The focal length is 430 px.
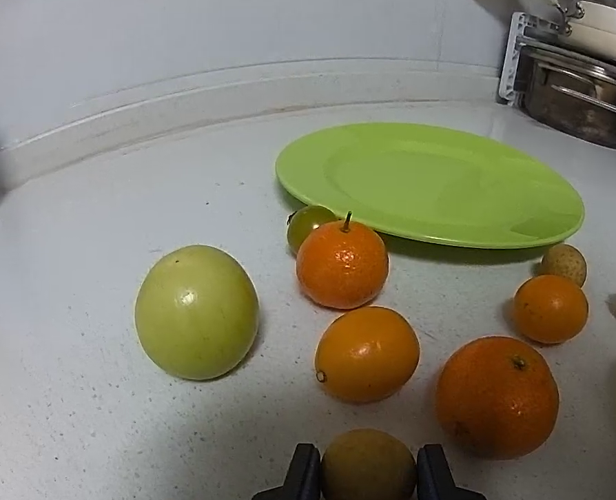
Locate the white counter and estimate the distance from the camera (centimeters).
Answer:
(29, 432), 13.3 centimeters

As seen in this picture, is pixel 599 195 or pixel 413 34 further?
pixel 413 34

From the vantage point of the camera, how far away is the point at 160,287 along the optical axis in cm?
14.0

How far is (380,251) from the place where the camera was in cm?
17.8

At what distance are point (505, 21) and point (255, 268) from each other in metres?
0.628

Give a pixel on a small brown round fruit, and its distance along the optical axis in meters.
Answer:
(368,477), 0.095 meters

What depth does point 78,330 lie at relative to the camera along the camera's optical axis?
0.602 ft

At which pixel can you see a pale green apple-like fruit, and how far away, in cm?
(198, 312), 13.8 cm

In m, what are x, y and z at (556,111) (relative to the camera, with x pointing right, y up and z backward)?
(0.341, 0.221, -0.514)

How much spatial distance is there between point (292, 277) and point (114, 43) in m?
0.360

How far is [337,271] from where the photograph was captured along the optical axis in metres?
0.172

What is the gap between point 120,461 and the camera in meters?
0.125

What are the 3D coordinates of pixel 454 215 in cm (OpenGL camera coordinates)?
(9.1, 2.4, -25.6)

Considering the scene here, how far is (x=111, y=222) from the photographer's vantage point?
27.7 cm

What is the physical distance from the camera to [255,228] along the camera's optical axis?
25.3 centimetres

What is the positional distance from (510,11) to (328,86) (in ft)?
1.166

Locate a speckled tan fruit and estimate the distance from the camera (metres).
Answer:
(564, 265), 0.187 metres

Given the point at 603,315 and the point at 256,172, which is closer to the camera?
the point at 603,315

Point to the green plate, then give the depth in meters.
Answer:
[428, 184], 0.294 meters

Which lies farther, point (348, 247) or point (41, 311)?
point (41, 311)

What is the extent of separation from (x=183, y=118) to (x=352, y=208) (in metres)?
0.297

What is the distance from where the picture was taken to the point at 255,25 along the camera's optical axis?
1.452 ft
